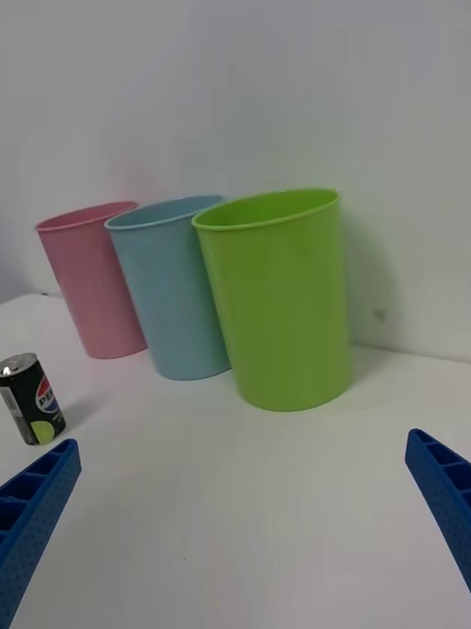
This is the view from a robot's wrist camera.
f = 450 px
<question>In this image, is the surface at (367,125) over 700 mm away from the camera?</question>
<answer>no</answer>
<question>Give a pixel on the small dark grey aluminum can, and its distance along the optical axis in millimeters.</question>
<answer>(28,396), 520 mm</answer>
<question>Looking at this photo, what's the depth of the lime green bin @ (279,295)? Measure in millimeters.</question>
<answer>The camera is 449 mm from the lime green bin @ (279,295).</answer>
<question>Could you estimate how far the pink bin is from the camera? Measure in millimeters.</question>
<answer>Close to 662 mm.</answer>
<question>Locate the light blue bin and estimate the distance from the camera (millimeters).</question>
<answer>(176,286), 554 mm</answer>
